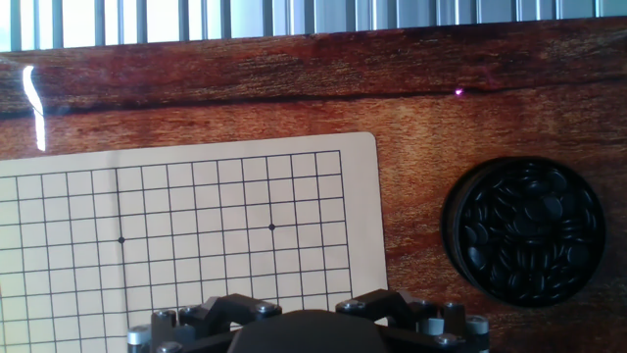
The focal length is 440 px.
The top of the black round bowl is 51 mm above the table.
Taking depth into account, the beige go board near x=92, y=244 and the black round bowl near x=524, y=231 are 394 mm apart.
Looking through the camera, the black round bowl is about 386 mm away.
